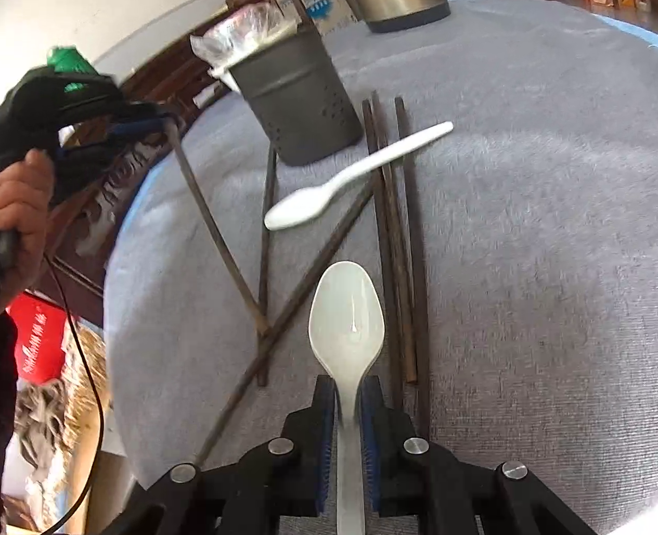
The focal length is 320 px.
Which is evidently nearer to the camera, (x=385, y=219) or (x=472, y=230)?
(x=472, y=230)

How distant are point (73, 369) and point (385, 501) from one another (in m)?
1.256

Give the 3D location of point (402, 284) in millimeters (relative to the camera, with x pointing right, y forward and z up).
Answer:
(35, 148, -8)

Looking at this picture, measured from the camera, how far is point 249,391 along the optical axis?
159mm

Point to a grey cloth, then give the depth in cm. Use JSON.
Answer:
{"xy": [572, 244], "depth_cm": 12.0}

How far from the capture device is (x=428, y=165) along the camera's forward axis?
0.191 metres

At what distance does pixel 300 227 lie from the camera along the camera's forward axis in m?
0.212

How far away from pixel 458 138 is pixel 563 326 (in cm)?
14.4

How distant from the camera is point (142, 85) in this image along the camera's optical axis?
0.511m

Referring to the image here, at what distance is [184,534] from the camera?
0.043m

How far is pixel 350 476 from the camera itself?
9.6 cm

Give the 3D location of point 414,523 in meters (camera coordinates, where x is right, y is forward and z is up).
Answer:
(0.032, 0.090, -0.097)

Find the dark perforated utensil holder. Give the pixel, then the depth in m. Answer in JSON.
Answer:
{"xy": [299, 99], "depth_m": 0.207}

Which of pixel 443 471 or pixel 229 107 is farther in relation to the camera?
pixel 229 107

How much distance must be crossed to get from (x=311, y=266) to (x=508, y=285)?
4.24 inches

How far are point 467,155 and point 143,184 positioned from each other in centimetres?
57.7

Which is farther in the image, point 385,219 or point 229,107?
point 229,107

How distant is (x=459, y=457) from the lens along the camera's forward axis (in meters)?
0.098

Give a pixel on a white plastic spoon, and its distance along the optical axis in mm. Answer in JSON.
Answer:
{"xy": [347, 318], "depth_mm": 135}

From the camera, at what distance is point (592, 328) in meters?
0.097
